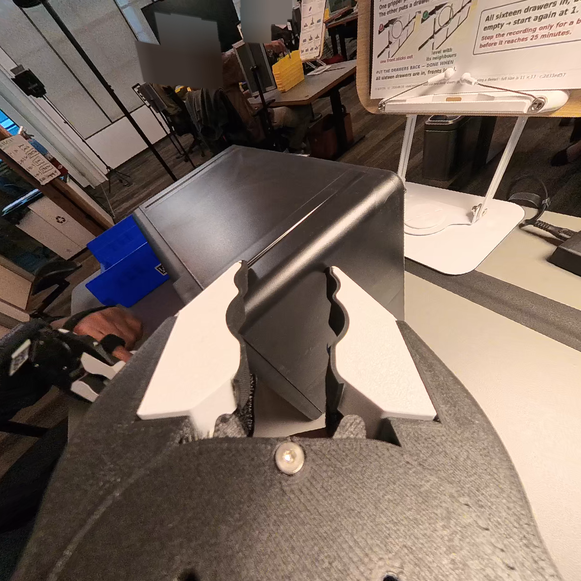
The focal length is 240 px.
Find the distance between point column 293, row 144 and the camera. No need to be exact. 98 inches
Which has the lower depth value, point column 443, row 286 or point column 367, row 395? point column 367, row 395
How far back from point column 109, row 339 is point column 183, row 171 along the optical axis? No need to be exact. 147 inches
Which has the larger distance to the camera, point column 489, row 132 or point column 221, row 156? point column 489, row 132
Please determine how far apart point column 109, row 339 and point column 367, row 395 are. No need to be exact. 15 inches
